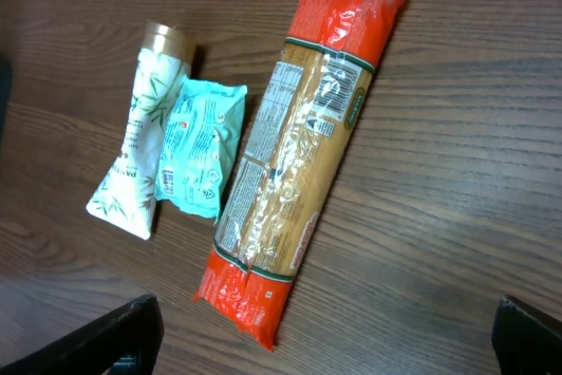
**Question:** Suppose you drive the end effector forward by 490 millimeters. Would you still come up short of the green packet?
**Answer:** No

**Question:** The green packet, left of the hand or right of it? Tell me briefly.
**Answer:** Going by the photo, left.

